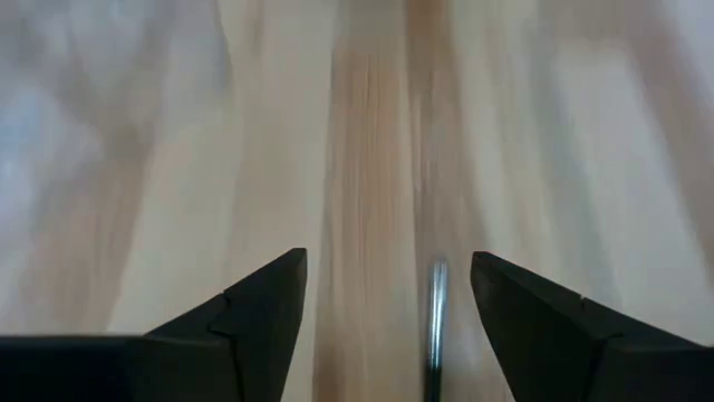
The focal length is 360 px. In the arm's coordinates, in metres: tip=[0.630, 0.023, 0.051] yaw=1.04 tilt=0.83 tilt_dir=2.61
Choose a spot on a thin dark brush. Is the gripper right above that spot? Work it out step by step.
Thin dark brush: at (435, 323)
Going straight down, the gripper lands at: (382, 302)
Offset right in the picture ≈ 0.023 m
Offset up in the picture ≈ -0.009 m
Picture right, in the arm's axes = (cos(yaw), sin(yaw)) = (cos(1.04), sin(1.04)) = (0.506, 0.862)
Picture up, in the arm's axes = (-sin(yaw), cos(yaw)) = (-0.862, 0.506)
Move = offset right * picture right + offset up * picture up = 0.023 * (0.506, 0.862) + (-0.009) * (-0.862, 0.506) = (0.019, 0.015) m
Target = tip + move = (0.630, 0.023) + (0.019, 0.015) = (0.649, 0.038) m
Distance to move = sqrt(0.019^2 + 0.015^2) = 0.024 m
Lined up (within 0.02 m)? 0.024 >= 0.02, so no
